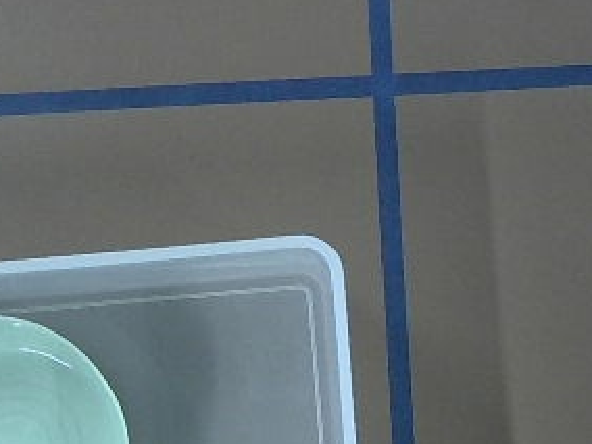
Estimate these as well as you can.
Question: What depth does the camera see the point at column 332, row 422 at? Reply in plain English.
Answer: The distance from the camera to the point at column 332, row 422 is 422 mm.

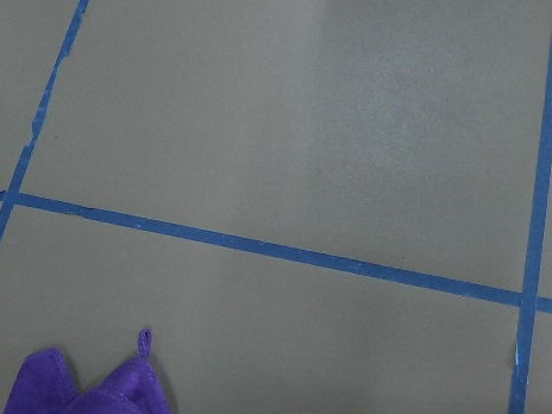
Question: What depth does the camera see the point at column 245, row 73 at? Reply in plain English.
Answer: The distance from the camera to the point at column 245, row 73 is 455 mm.

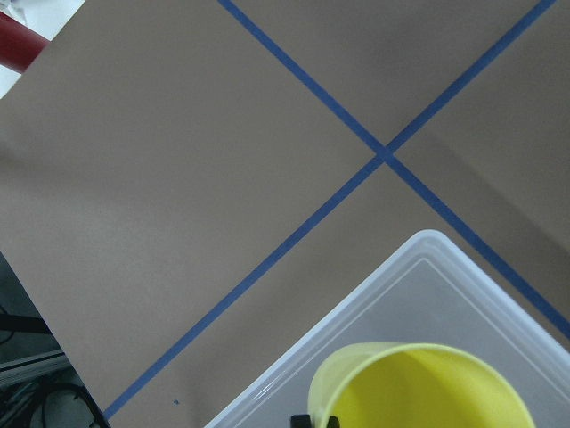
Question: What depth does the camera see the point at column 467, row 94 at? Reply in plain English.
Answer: The distance from the camera to the point at column 467, row 94 is 367 mm.

